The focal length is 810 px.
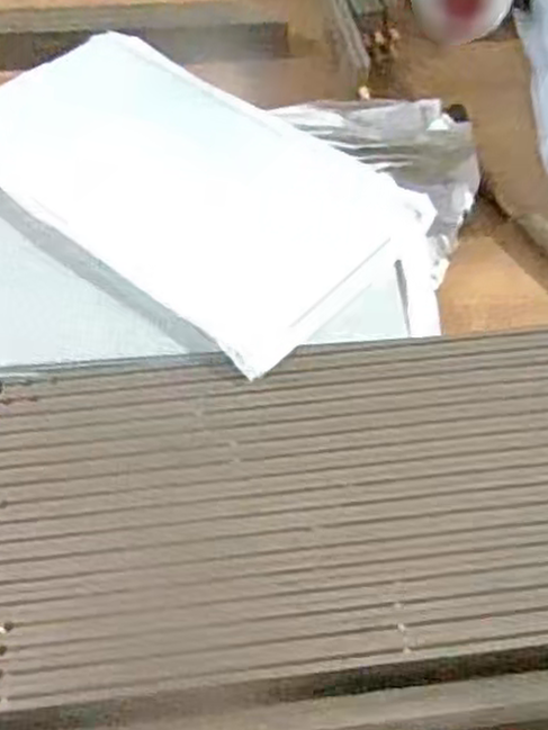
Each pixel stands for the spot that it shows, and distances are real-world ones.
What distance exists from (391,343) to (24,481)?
29.5 cm

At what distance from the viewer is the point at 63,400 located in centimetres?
63.4

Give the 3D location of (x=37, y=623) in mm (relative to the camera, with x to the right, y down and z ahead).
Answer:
(-153, 169, 523)

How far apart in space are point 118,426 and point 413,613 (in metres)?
0.257

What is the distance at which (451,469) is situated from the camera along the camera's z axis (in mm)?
579

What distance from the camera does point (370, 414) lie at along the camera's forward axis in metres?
0.605

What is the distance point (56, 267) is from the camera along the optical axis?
717 millimetres

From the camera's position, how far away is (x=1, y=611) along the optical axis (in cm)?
53.0

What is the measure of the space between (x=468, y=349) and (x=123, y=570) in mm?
315

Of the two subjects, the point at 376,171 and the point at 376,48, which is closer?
the point at 376,171

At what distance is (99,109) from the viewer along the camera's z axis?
0.848 m

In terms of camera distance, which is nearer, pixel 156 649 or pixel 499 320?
pixel 156 649

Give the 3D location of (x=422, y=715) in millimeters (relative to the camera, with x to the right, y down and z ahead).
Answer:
(93, 220, 485)

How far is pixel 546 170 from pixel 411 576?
49.8cm

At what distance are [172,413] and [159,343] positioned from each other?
0.225ft

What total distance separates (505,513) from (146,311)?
13.04 inches

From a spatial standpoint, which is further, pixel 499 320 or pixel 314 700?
pixel 499 320

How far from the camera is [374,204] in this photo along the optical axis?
742 mm

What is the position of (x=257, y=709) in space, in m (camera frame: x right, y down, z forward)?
(-0.011, 0.222, 0.504)

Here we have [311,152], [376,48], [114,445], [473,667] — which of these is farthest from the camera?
[376,48]

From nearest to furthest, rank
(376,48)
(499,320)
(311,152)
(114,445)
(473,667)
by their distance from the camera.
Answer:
(473,667)
(114,445)
(499,320)
(311,152)
(376,48)

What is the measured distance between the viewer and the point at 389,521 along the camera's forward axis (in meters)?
0.555

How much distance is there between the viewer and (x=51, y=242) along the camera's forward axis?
0.736 meters
